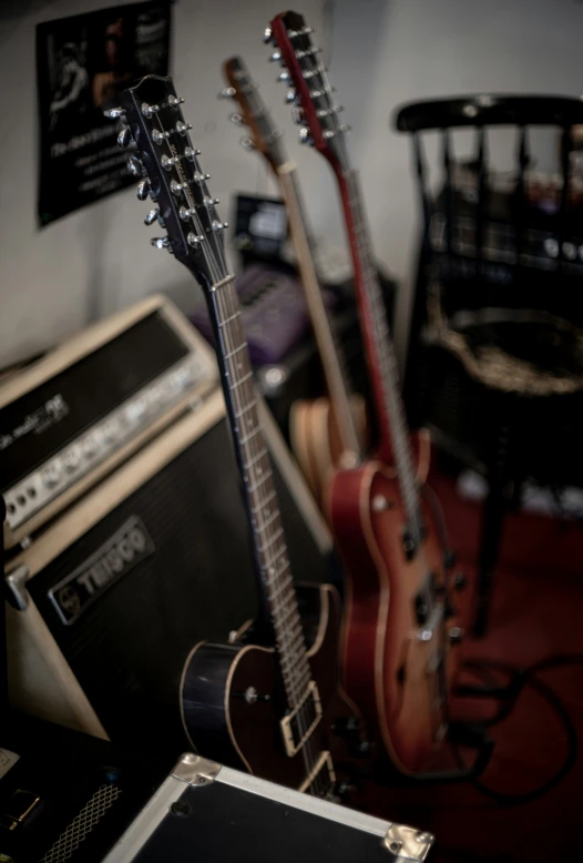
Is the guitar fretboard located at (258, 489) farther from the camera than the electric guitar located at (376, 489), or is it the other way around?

electric guitar

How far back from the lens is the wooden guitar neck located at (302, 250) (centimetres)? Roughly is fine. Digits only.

171

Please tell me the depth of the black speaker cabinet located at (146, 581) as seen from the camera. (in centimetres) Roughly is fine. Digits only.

150

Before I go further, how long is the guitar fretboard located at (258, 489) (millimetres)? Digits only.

472

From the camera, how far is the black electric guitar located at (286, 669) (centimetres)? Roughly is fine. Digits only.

139

